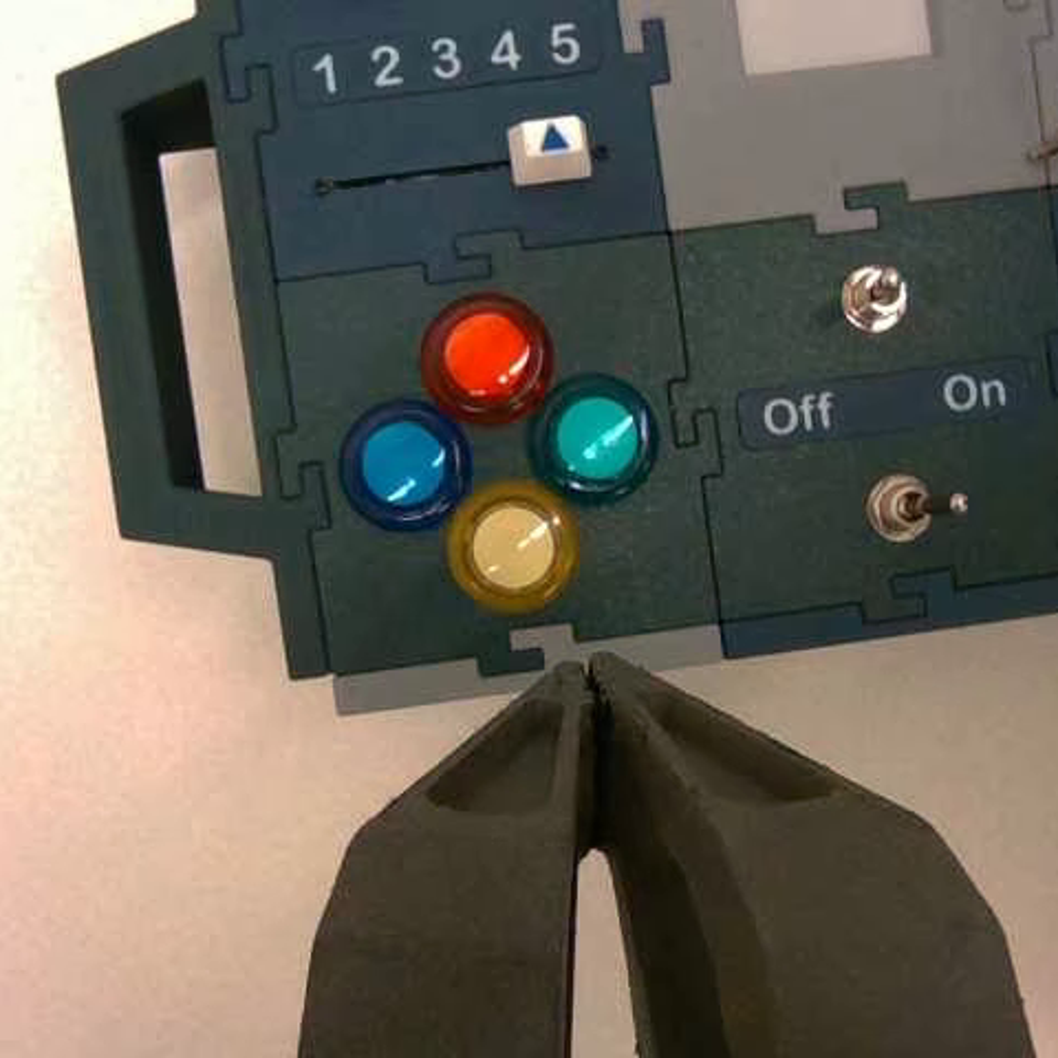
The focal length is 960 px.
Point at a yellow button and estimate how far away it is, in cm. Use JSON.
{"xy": [510, 527], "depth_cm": 23.7}
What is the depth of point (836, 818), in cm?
8.4
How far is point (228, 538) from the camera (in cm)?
24.3
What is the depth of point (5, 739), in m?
0.33
